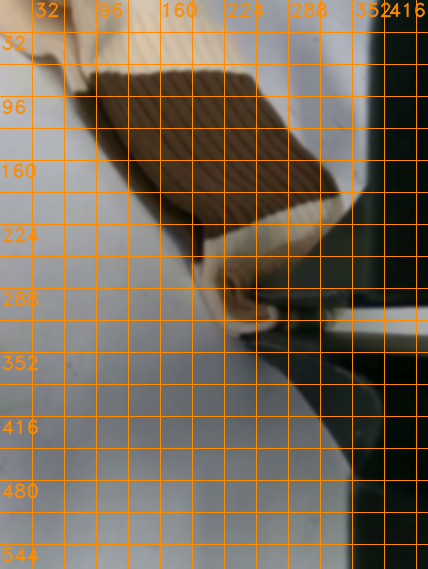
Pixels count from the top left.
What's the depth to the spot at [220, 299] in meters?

0.15 m, roughly.

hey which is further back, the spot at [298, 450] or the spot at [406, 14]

The spot at [298, 450], I'd say.

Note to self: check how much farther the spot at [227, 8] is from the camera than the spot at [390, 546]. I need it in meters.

Close to 0.21 m.

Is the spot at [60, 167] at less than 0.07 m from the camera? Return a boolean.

false

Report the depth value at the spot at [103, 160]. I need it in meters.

I'd estimate 0.16 m.

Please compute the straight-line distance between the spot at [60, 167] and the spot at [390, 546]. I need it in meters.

They're about 0.14 m apart.

